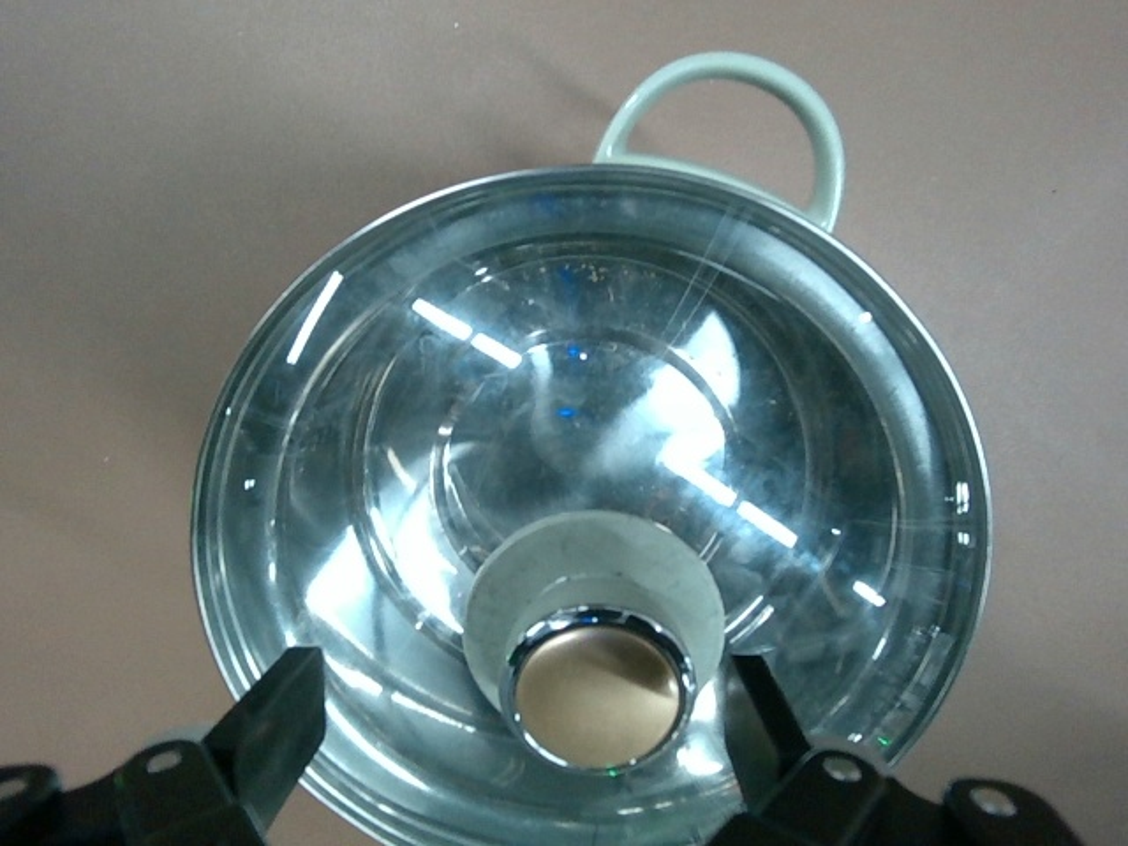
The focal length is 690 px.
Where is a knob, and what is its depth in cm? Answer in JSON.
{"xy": [598, 677], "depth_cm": 14.7}
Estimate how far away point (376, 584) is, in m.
0.251
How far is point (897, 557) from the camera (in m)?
0.215
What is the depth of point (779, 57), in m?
0.292
